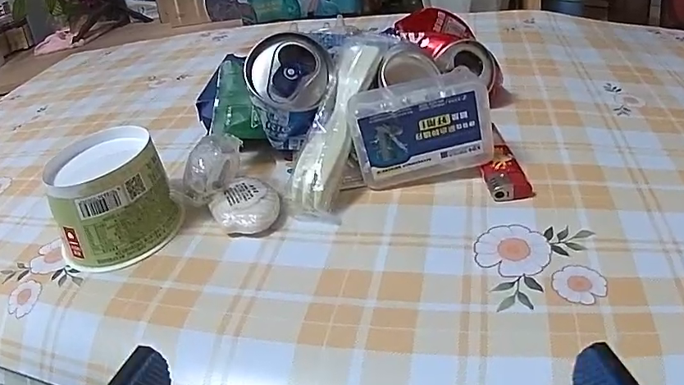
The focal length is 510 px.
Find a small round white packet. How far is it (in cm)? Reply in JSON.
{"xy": [248, 205], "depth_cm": 27.0}
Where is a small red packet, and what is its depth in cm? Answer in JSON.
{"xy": [505, 172], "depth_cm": 28.3}
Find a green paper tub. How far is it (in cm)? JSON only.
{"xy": [110, 199], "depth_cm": 24.0}
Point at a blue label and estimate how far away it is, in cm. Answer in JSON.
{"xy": [422, 129], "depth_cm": 27.3}
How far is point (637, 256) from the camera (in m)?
0.23
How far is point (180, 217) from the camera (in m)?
0.29
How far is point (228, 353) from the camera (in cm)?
20.5
